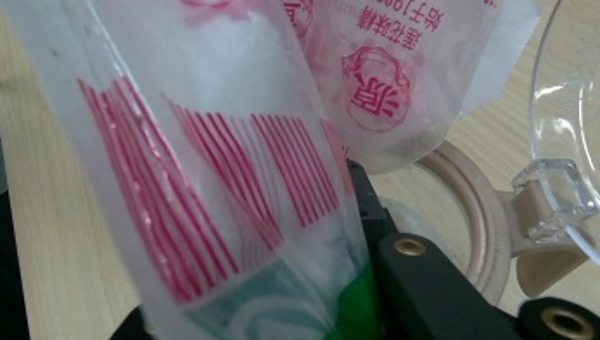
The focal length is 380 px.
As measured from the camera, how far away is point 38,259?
225mm

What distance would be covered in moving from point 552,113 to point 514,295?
118 millimetres

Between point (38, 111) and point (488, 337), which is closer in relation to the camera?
point (488, 337)

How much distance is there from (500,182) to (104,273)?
0.767 feet

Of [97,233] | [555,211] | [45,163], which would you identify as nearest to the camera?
[555,211]

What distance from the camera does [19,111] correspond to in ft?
0.990

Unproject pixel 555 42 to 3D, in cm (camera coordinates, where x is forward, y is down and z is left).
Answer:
(9.6, -3.3, -6.5)

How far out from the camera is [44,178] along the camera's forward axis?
26.0 centimetres

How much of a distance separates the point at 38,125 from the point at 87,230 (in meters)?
0.119

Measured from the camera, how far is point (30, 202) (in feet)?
0.818

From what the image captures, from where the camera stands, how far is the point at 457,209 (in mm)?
122

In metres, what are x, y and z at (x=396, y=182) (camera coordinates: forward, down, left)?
(0.223, 0.007, -0.057)

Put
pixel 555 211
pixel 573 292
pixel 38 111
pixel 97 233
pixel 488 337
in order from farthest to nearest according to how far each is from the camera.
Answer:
pixel 38 111 → pixel 97 233 → pixel 573 292 → pixel 555 211 → pixel 488 337

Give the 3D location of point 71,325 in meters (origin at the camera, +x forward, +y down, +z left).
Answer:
(0.201, 0.085, 0.124)

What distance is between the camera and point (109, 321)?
0.200 meters

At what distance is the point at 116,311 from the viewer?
20.2cm

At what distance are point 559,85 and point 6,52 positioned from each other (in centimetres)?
43.8

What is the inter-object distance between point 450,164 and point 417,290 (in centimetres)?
7.0

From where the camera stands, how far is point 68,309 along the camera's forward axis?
0.206 metres

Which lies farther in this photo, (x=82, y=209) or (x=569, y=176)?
(x=82, y=209)

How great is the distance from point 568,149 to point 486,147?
13.5cm

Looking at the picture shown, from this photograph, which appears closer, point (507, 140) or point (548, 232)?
point (548, 232)

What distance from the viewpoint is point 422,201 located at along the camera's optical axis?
0.214 m
